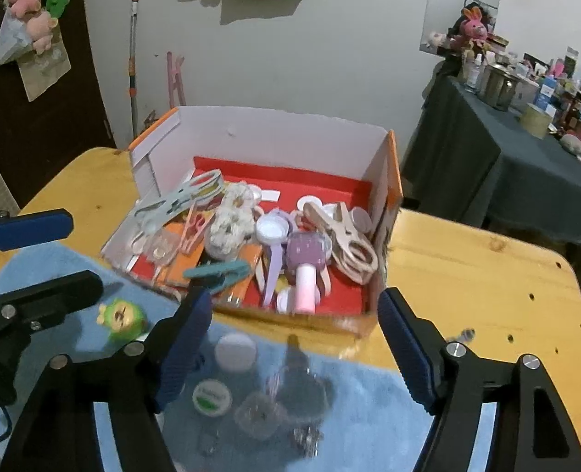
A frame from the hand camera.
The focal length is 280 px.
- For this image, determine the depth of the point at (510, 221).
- ~52.2 centimeters
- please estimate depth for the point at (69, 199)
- ~37.3 centimeters
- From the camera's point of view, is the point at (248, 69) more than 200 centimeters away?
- nope
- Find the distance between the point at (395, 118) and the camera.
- ~108.8 centimeters
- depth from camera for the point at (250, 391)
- ~21.0 centimeters
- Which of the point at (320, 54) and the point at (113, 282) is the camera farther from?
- the point at (320, 54)
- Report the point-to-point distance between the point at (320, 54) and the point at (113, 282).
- ~109.3 centimeters
